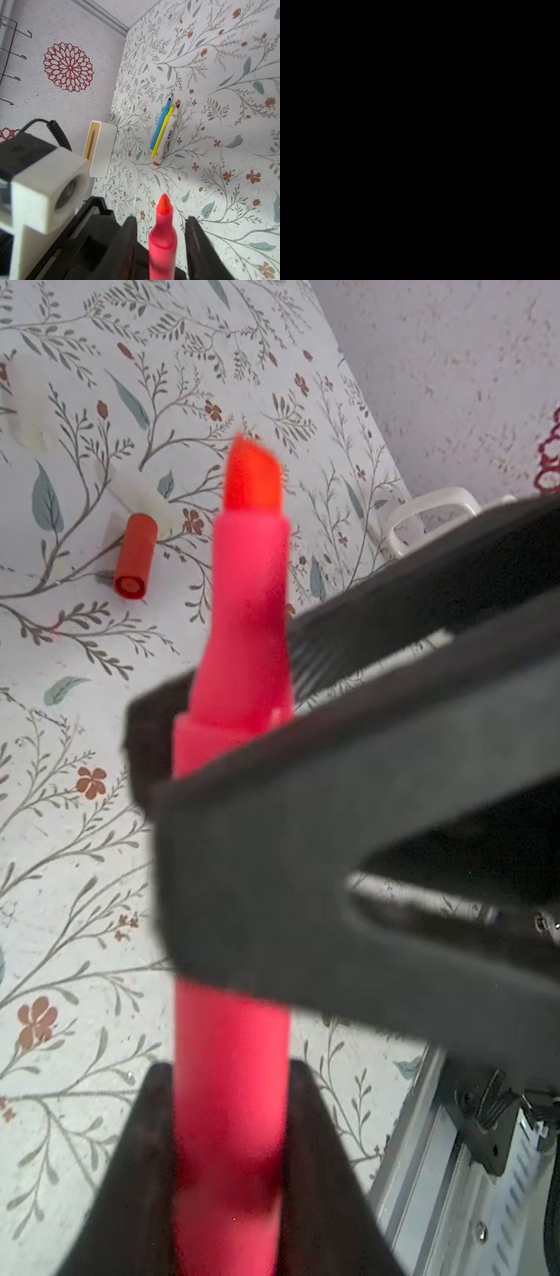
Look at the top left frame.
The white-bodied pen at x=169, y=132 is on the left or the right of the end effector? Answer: right
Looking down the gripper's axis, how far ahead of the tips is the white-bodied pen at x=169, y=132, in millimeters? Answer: 236
